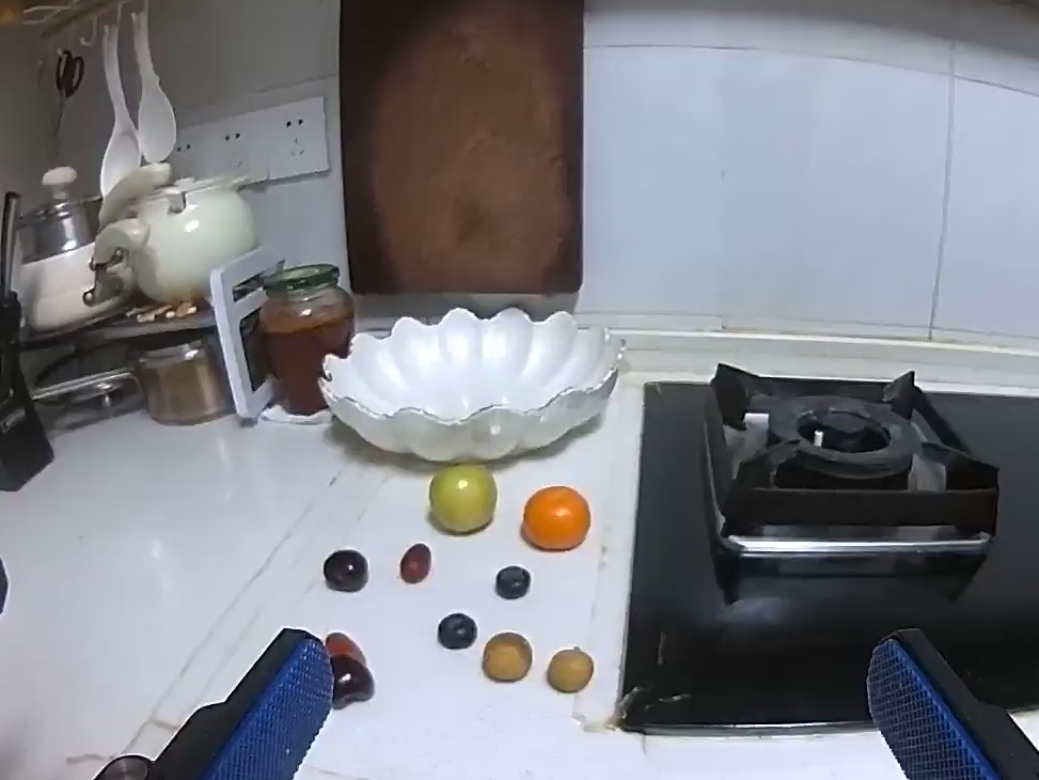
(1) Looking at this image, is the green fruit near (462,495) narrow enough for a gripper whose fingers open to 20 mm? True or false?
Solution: false
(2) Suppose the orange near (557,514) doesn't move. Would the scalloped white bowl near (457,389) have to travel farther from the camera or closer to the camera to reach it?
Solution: closer
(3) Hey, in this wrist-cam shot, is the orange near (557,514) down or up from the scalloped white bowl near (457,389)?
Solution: down
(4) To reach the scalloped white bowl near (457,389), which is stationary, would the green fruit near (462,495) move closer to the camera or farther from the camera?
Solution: farther
